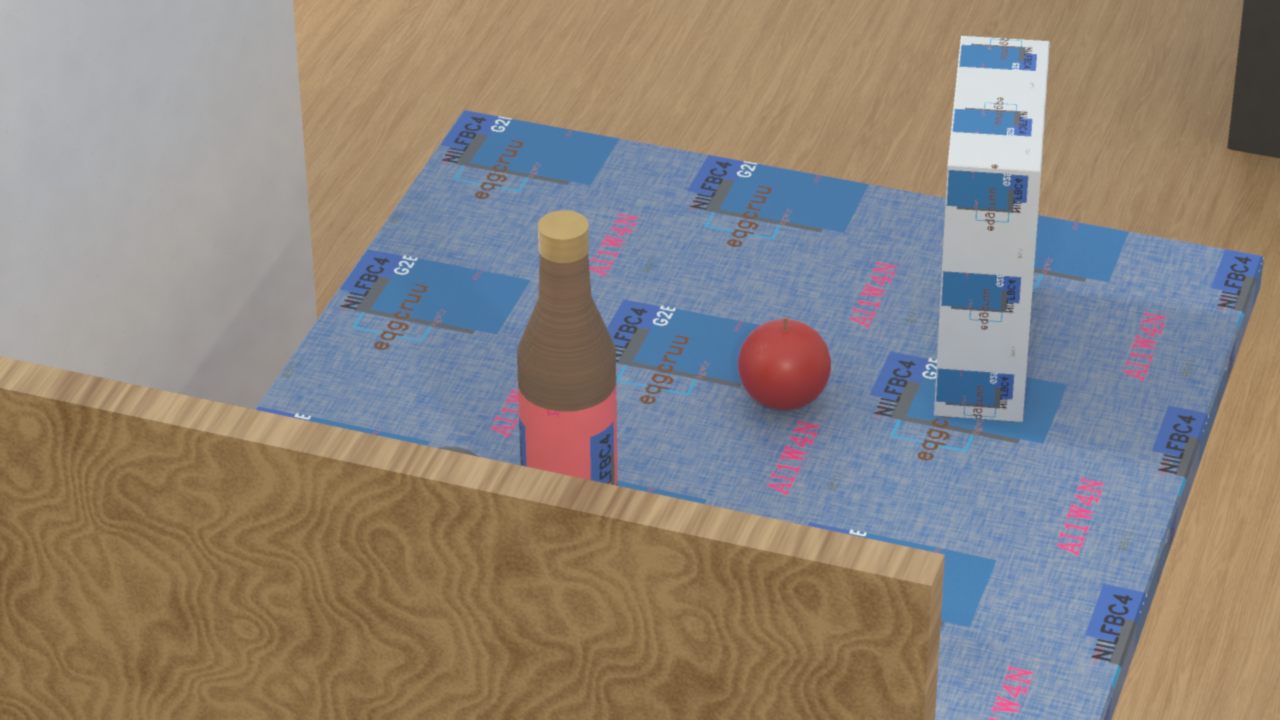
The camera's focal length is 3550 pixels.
1. If I'm looking through this camera, how far away is the box located at [991, 228], in centimetres? Round it. Write numbers in words.
Two hundred twenty-two centimetres.
2. Which has more distance from the camera: the bottle located at [567, 363] or the surface at [303, 91]?
The surface at [303, 91].
3. The surface at [962, 263] to the box located at [991, 228], how far, in centimetres? Round it. Write numbers in words.
Three centimetres.
4. Where along the depth axis is the surface at [51, 36], counting from the camera, in centimetres? Round it. Write numbers in words.
Two hundred twenty-five centimetres.
5. Estimate the real-world distance between the bottle located at [567, 363] and the surface at [515, 87]. I need it in centimetres. Round it. Write numbers in words.
Two hundred twenty-six centimetres.
6. camera to the surface at [962, 263] distance pls
I need it in centimetres. Round it. Write numbers in words.
Two hundred twenty-four centimetres.
7. Is the surface at [515, 87] more remote from the camera than the surface at [613, 252]?
Yes.
